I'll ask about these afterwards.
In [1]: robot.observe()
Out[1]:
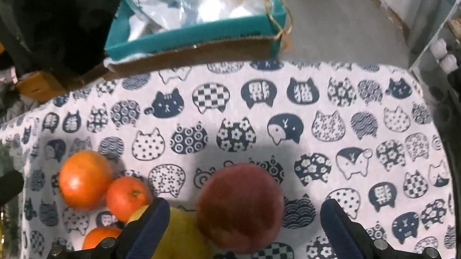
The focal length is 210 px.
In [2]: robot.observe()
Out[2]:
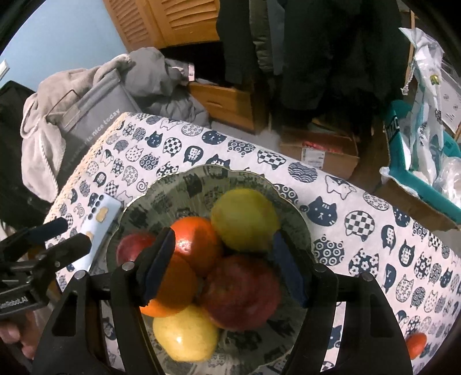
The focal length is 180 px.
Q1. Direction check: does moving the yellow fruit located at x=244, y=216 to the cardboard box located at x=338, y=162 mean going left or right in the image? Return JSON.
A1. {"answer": "right"}

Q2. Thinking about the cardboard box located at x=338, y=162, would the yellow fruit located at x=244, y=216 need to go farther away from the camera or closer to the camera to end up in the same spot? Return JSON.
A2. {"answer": "farther"}

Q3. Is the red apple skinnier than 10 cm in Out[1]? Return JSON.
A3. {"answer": true}

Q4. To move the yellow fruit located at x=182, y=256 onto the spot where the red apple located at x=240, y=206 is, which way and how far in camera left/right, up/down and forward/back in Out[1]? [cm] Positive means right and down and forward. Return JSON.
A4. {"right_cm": 4.2, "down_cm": -3.9, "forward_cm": 0.3}

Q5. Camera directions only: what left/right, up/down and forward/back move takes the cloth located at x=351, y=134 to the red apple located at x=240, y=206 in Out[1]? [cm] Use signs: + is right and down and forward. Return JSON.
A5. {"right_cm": -12.6, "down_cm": 5.4, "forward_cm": -8.4}

